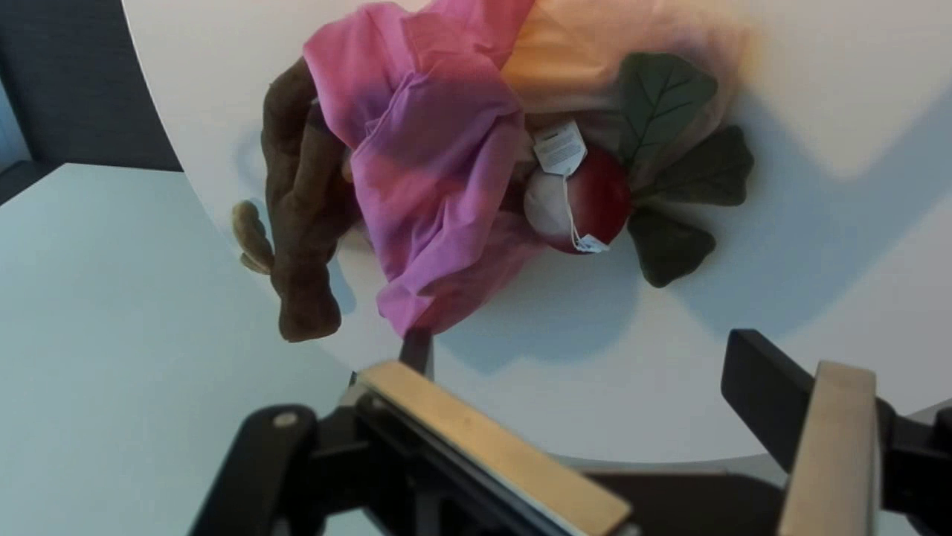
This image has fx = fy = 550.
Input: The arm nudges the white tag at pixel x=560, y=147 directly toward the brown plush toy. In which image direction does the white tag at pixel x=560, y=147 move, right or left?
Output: Left.
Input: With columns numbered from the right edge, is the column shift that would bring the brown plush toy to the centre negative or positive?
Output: Negative.
